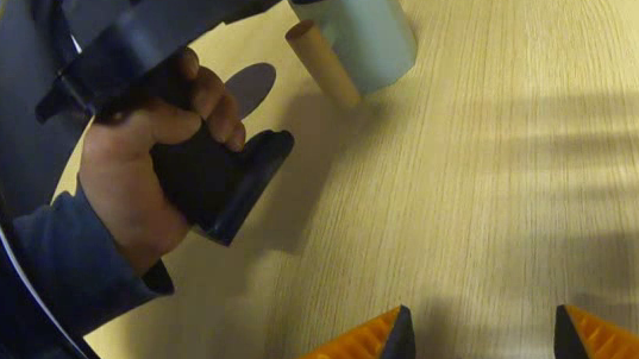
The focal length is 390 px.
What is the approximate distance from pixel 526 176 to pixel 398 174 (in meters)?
0.083

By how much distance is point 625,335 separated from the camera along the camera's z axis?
8.9 centimetres

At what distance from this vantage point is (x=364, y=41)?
0.867 ft

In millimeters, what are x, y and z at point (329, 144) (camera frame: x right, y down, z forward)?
(7, -30, 292)

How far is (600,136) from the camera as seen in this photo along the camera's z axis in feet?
0.590

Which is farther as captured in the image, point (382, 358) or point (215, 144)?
point (215, 144)

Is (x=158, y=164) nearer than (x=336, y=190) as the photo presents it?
Yes

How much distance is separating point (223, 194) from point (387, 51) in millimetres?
175

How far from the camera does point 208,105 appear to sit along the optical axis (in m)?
0.188

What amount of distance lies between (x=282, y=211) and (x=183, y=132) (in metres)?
0.124

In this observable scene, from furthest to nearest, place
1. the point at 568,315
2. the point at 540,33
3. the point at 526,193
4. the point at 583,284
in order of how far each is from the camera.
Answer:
the point at 540,33 → the point at 526,193 → the point at 583,284 → the point at 568,315

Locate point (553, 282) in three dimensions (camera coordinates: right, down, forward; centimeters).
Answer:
(11.2, 6.3, 15.9)

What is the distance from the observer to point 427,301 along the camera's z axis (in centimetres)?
19.3

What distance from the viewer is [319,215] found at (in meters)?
0.261

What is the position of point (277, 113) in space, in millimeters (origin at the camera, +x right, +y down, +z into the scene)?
(-41, -66, 348)

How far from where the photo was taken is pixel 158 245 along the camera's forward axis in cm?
17.9

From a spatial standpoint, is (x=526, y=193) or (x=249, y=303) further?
(x=249, y=303)

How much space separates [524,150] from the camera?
204mm

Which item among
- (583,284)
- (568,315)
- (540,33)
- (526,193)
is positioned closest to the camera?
(568,315)

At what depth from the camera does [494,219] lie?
0.194m

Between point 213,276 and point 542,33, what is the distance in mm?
340

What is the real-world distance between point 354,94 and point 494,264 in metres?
0.181

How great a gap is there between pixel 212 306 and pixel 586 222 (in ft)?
0.870
